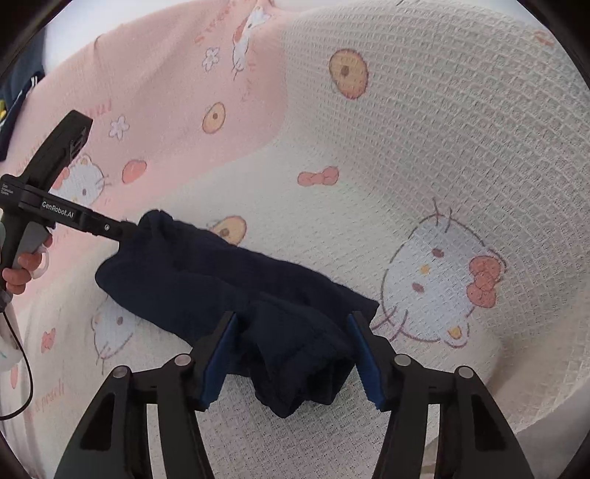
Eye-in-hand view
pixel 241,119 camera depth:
37 centimeters
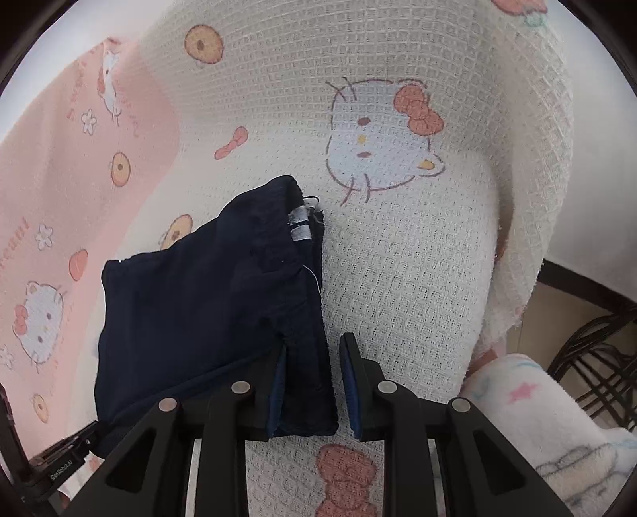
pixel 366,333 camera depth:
12 centimeters
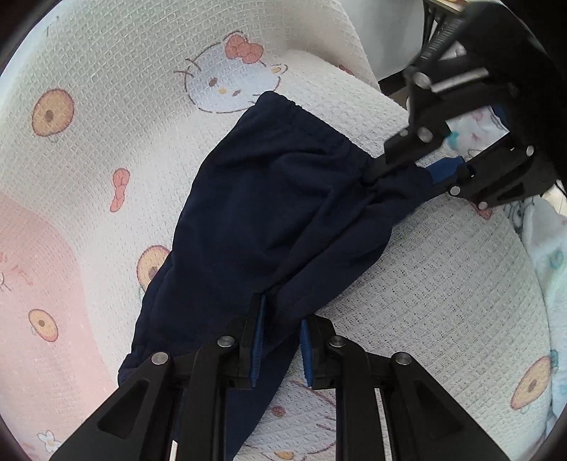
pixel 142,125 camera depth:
18 centimeters
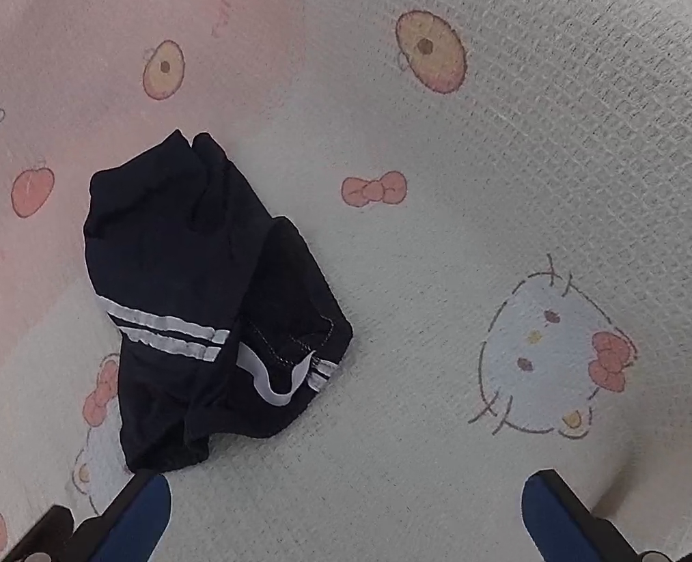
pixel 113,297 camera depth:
30 centimeters
